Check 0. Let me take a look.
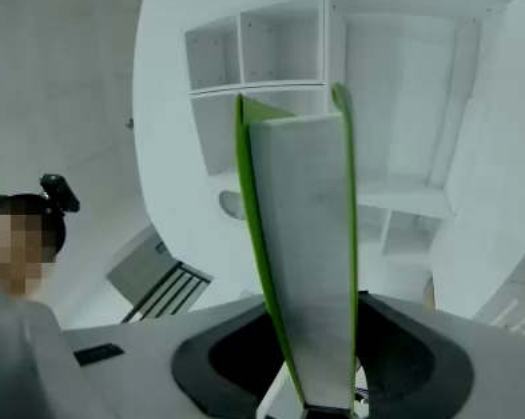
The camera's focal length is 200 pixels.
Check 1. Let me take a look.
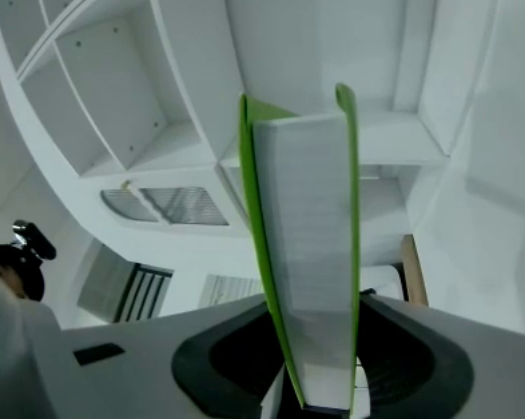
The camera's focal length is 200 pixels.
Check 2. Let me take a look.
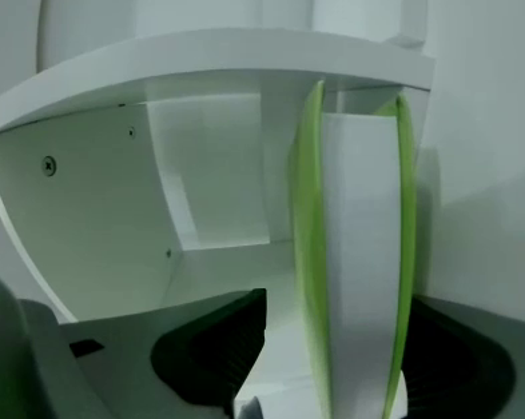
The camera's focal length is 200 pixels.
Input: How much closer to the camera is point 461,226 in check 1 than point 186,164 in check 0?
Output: 1.27 metres
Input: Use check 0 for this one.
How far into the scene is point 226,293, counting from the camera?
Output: 2.36 metres
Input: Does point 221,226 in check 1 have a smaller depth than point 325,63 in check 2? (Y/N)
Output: N
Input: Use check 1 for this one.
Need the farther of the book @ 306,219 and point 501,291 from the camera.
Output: point 501,291
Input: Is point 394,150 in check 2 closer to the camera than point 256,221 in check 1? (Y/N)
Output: Y
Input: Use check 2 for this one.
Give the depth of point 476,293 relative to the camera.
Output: 0.04 metres
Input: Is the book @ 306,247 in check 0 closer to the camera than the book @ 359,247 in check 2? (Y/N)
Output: N
